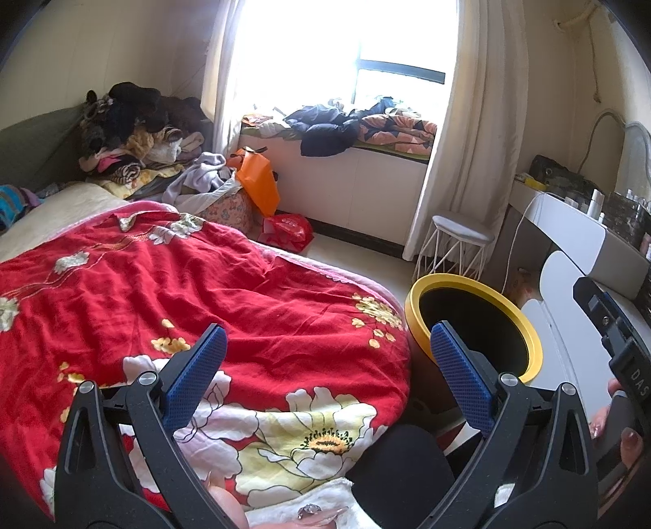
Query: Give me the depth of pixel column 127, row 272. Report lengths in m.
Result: The depth is 0.328 m.
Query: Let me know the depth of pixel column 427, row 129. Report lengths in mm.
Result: 1206 mm, roughly.
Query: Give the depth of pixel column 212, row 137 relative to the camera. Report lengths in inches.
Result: It's 61.1 in away.
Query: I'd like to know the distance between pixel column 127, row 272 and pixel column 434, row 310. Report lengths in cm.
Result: 55.7 cm or so.
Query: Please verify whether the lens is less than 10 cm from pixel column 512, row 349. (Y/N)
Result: N.
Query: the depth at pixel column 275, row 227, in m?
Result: I'd estimate 1.515 m.
